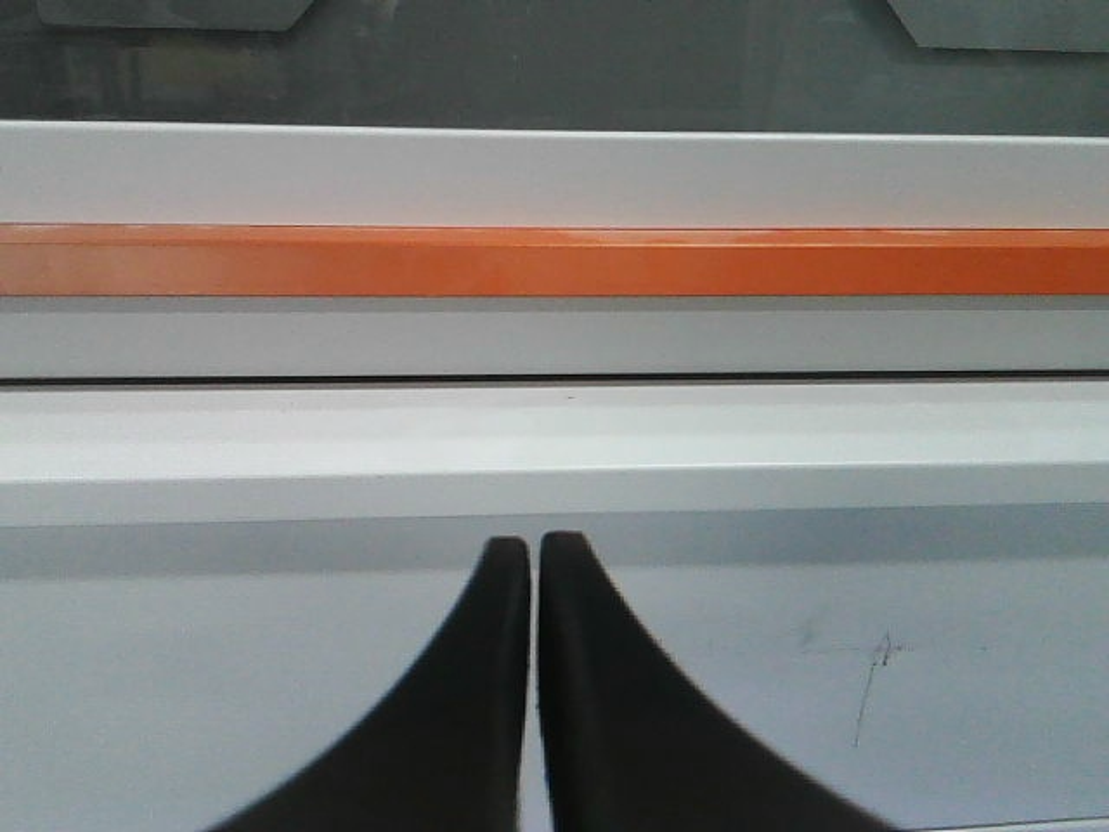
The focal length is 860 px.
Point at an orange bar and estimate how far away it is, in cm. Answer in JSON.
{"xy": [555, 262], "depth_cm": 32.0}
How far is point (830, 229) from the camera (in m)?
0.346
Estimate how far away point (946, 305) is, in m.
0.359
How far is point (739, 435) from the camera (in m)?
0.329
